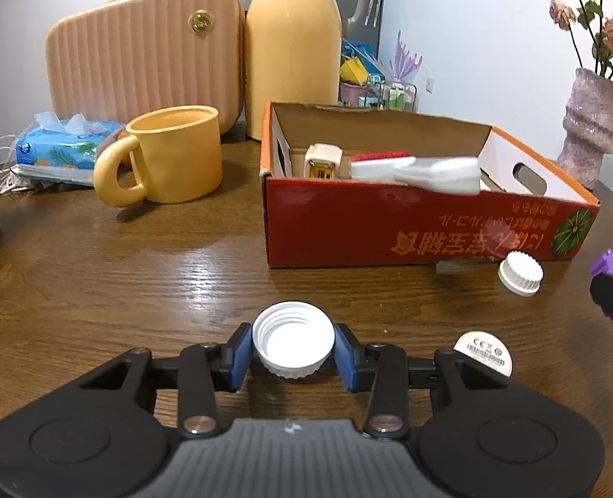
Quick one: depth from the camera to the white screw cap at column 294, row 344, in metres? 0.153
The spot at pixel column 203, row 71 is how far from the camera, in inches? 14.1
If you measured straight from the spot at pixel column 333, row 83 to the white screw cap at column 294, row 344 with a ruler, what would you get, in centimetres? 39.5
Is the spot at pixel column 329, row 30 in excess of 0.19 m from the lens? Yes
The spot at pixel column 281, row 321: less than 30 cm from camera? Yes
